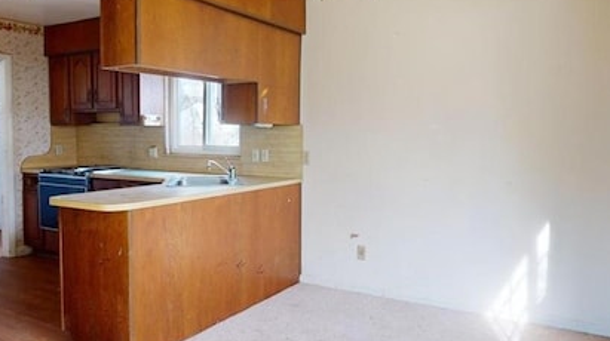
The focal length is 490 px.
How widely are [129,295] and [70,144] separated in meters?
3.73

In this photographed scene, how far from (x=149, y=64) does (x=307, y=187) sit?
1857mm

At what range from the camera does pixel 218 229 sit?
11.2ft

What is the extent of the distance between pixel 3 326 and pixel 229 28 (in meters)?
2.49

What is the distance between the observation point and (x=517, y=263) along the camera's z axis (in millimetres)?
3423

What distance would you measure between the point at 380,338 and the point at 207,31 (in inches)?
89.8

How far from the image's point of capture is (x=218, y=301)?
3.41m

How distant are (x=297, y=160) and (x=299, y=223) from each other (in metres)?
0.54

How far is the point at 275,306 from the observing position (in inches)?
147

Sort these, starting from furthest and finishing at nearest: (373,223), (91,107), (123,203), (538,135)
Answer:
(91,107), (373,223), (538,135), (123,203)

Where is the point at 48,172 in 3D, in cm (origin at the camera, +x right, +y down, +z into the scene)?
(-263, 2, 516)

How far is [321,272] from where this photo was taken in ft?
13.9

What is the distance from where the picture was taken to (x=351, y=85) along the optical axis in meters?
3.99

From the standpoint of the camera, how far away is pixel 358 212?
13.2ft

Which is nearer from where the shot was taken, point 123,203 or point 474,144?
point 123,203

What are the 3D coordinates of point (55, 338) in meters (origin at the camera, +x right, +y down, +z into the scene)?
(-1.55, 1.04, 3.18)

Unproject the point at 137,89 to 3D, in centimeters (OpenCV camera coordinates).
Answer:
(-167, -81, 495)

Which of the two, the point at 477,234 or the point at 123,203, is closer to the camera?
the point at 123,203

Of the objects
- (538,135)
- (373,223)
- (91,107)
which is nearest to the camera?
(538,135)

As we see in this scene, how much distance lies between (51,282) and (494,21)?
418 cm

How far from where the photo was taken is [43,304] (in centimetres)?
381

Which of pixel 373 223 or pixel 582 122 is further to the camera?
pixel 373 223

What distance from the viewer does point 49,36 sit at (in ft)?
18.0
